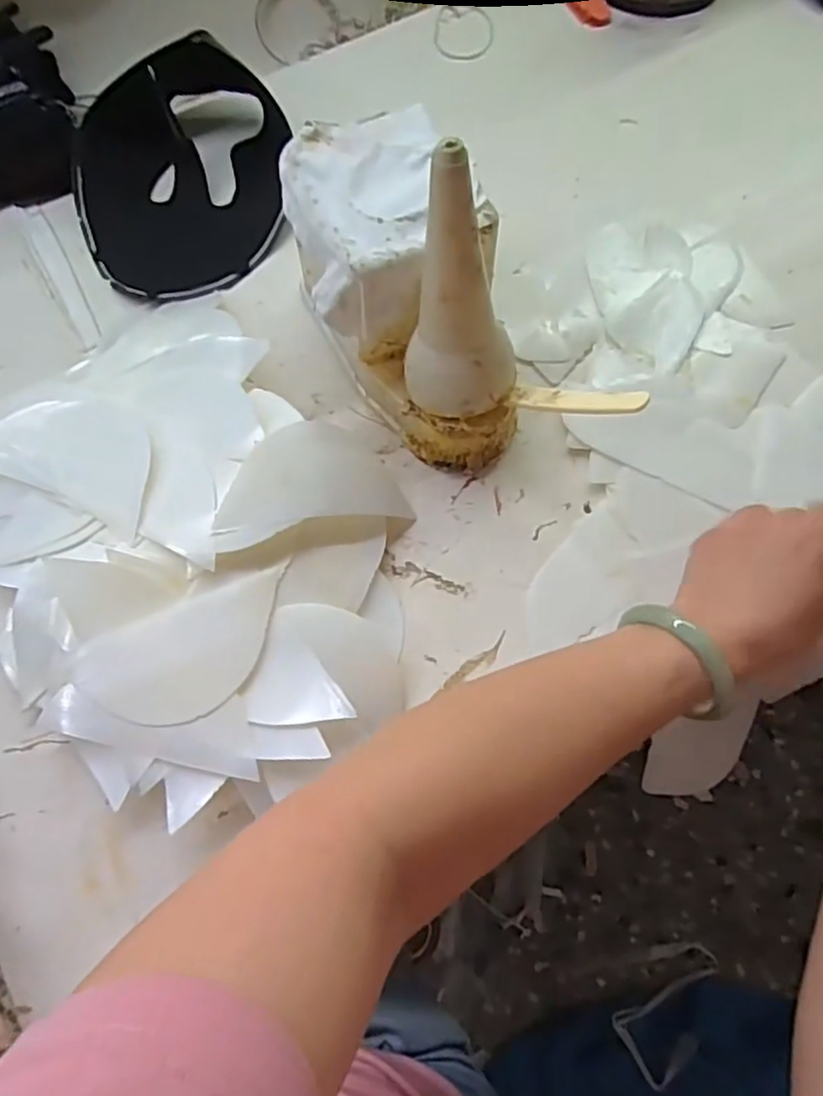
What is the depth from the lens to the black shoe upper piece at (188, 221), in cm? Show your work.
Edge pixels: (186, 35), (186, 299)
Real span parallel to the image plane ≈ 20.8 cm
Span in pixels = 299 − 35 = 264 px
Focal length ≈ 670 px
Depth = focal length × real span ÷ span in pixels = 670 × 20.8 ÷ 264 = 52.8 cm
